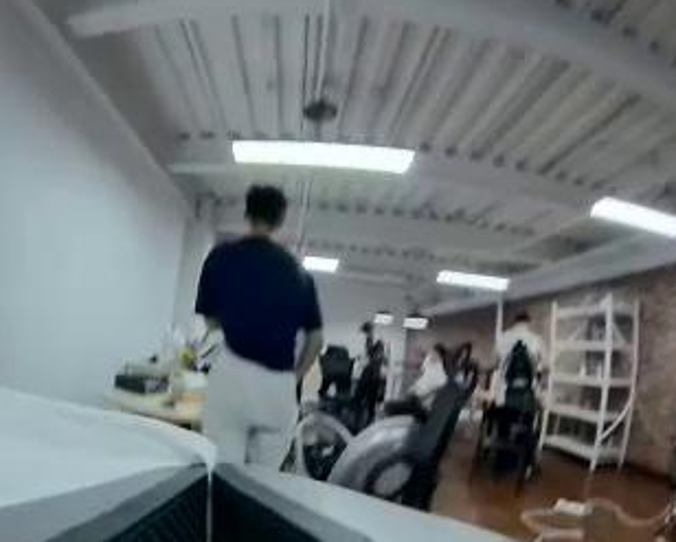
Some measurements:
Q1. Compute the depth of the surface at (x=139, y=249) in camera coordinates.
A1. about 2.534 m

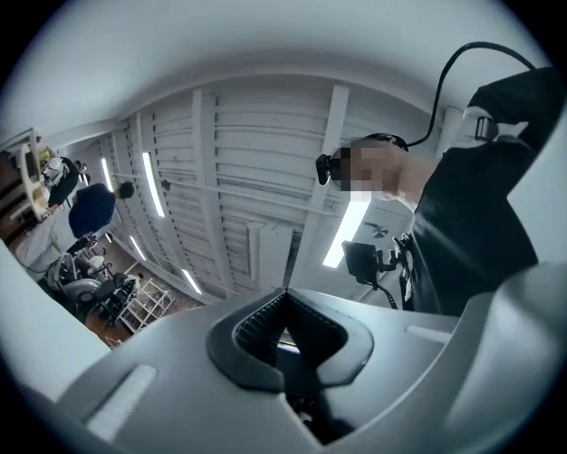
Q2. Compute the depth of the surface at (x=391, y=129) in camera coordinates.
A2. about 1.151 m

